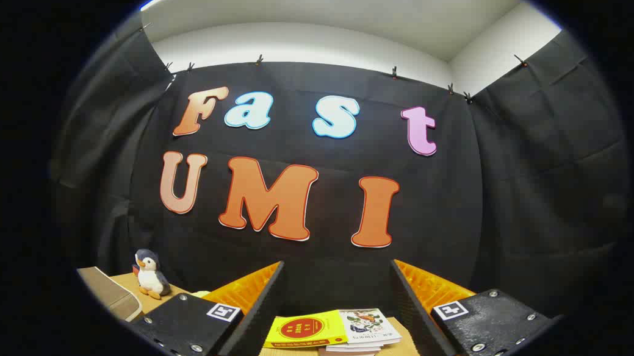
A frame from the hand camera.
Measured from the camera, the surface at 267,150 is 85.2 cm away.
Measured in 3D, the distance from the surface at 477,164 to the surface at 285,79 is 121.2 cm.
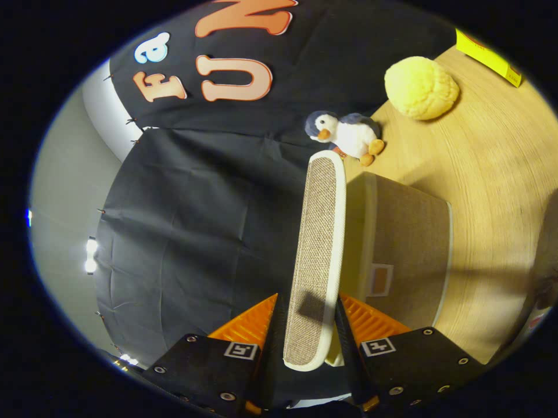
Measured from the camera, the plush penguin at 349,134 is 44.1 cm away.
Measured in 3D, the distance from the plush penguin at 349,134 to the surface at 276,186 is 59.8 cm.
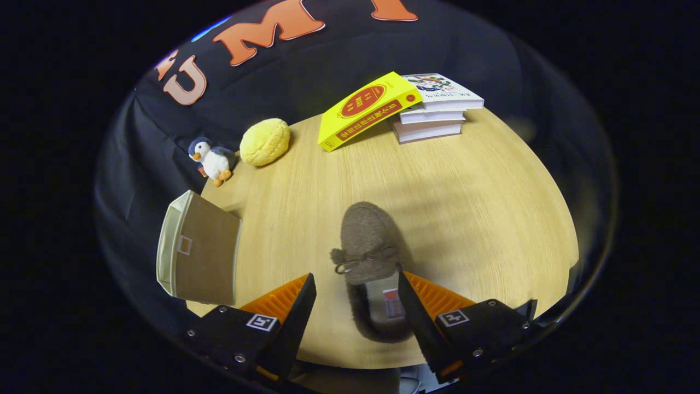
Measured from the camera, the yellow bun-shaped cushion at 266,141 is 41.6 cm away.
Measured in 3D, the distance from the yellow bun-shaped cushion at 266,141 to the penguin toy at 213,158 is 27.3 cm.
